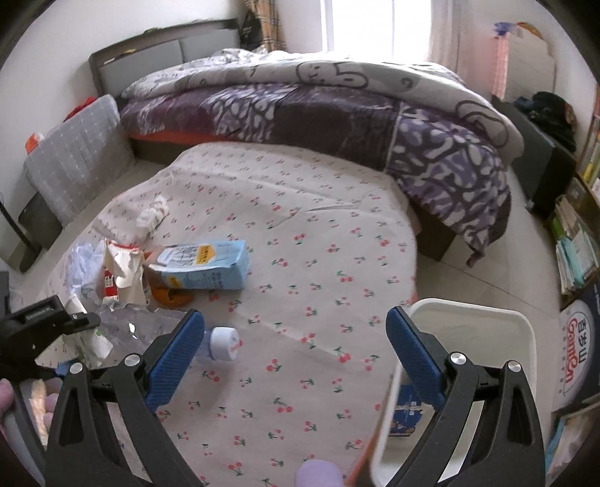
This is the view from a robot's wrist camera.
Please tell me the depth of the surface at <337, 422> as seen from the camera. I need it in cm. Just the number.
15.8

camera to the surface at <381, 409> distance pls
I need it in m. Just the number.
0.158

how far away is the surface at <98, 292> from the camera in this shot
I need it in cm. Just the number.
21.2

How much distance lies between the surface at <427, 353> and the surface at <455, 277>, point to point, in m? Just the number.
0.600

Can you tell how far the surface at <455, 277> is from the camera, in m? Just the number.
0.523

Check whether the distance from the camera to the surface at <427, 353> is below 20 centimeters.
Yes.

